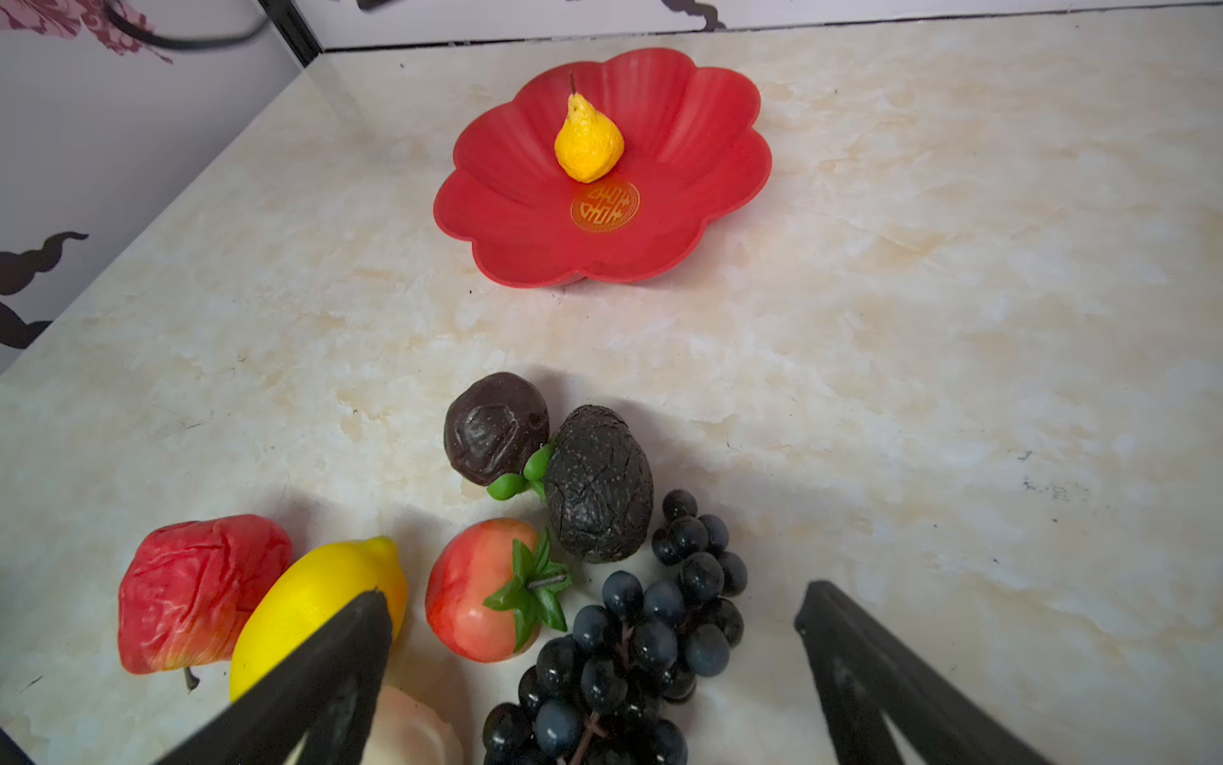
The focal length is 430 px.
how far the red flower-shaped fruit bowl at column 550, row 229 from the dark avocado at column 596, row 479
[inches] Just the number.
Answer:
9.1
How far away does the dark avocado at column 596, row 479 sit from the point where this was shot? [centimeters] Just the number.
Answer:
20.1
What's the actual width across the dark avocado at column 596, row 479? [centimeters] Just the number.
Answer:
5.2
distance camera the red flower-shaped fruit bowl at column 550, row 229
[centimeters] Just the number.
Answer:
36.6
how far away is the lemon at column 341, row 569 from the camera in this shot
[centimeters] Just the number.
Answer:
20.7
